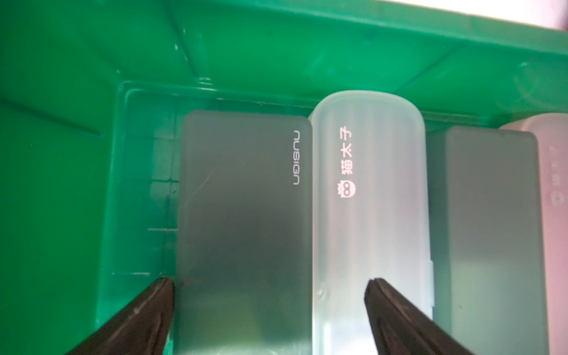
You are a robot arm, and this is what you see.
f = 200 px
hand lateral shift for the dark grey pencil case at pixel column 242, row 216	1.8 centimetres to the left
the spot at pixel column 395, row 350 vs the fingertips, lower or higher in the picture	lower
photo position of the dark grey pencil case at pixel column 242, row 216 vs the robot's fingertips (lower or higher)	higher
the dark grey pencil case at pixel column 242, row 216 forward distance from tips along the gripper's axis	1.9 centimetres
